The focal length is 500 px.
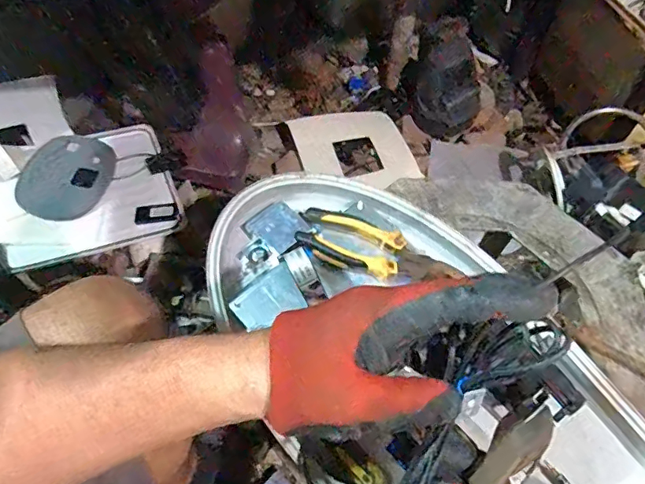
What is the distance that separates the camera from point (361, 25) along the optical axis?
4.021ft

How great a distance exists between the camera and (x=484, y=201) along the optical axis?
647 mm

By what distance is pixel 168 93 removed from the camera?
1.154 meters

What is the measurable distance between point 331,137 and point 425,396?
2.936 feet

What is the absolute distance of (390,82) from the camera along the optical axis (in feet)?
3.827

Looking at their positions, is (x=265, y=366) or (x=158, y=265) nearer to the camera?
(x=265, y=366)

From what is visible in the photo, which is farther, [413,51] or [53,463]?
[413,51]

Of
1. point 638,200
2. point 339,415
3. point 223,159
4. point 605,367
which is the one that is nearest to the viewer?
point 339,415

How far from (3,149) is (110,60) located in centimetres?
27.0

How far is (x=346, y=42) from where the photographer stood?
1246 mm

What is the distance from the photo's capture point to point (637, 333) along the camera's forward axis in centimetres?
55.0

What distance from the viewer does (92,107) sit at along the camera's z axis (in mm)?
1099

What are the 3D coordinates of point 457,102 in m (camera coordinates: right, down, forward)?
(0.305, -0.314, 1.122)

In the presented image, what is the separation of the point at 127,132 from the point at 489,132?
79.3 centimetres

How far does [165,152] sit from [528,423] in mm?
851

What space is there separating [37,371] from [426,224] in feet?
1.351

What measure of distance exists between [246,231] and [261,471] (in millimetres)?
454

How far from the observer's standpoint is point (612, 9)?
3.538 feet

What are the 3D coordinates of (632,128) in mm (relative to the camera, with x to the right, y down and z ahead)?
(600, -219, 961)

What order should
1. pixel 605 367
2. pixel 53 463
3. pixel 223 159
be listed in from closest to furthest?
pixel 53 463, pixel 605 367, pixel 223 159

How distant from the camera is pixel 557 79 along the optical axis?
1.211 metres

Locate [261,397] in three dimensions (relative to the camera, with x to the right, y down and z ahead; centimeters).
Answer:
(-3.4, 8.5, 27.5)

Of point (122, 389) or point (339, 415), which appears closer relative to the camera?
point (339, 415)
